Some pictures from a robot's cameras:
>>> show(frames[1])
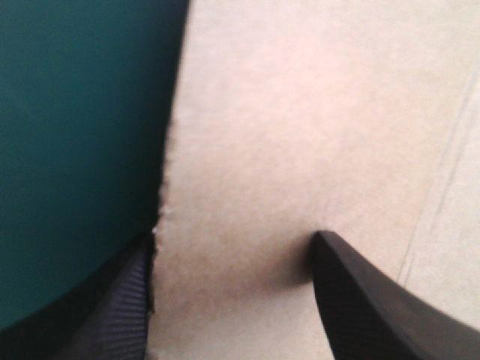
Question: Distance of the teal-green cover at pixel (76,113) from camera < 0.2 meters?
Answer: Yes.

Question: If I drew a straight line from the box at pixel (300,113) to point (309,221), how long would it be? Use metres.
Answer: 0.036 meters.

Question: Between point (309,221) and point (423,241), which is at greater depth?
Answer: Point (423,241).

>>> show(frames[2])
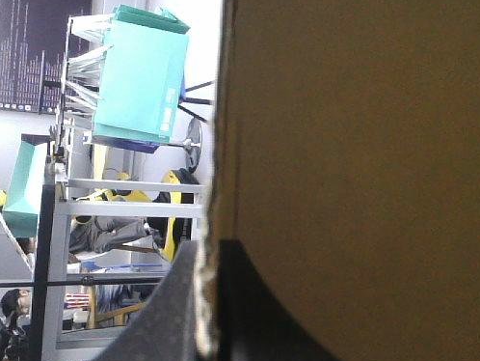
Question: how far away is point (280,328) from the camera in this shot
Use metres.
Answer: 0.080 meters.

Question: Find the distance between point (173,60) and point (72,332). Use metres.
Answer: 0.815 meters.

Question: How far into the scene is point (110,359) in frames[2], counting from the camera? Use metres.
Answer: 0.069 meters.

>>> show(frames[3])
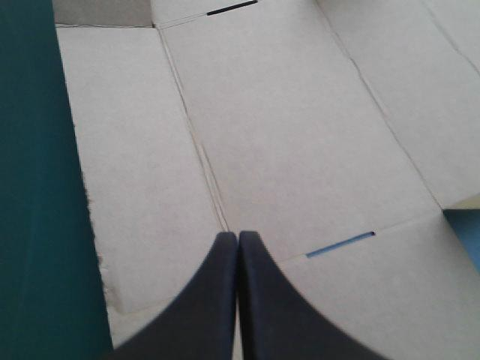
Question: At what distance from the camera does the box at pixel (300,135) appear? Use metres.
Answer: 0.335 meters.

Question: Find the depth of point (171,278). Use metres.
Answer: 0.289 meters.

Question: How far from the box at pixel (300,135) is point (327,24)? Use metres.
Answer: 0.132 meters.

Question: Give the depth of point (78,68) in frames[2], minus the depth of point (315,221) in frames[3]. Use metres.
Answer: 1.002 meters.

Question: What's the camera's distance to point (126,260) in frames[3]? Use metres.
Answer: 0.297 meters.

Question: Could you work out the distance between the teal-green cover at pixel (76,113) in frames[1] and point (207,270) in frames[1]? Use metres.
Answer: 0.067 meters.

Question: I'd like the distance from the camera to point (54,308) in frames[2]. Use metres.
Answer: 1.155 meters.

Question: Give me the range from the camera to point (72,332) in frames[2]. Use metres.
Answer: 1.323 meters.

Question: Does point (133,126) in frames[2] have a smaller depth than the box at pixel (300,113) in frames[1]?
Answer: No.

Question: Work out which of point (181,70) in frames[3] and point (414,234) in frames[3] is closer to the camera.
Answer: Point (414,234) in frames[3].

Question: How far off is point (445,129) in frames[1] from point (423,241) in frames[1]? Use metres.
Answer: 0.043 meters.

